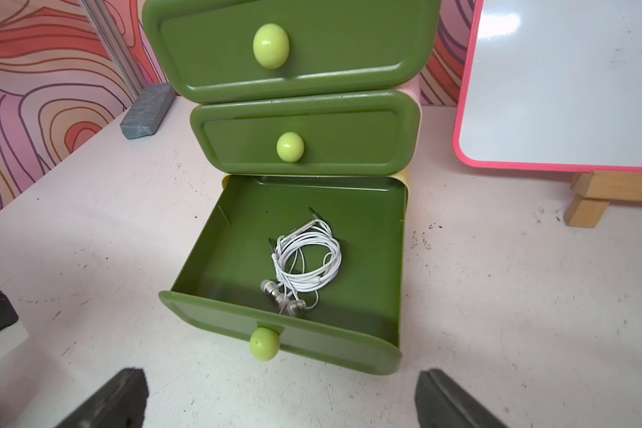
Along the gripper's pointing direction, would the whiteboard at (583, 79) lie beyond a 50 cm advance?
nope
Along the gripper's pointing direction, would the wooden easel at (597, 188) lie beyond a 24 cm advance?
nope
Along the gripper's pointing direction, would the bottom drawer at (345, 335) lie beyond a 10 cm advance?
nope
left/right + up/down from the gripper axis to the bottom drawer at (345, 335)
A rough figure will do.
right 4 cm, down 6 cm
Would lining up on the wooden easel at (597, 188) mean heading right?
yep
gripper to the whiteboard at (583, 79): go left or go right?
right
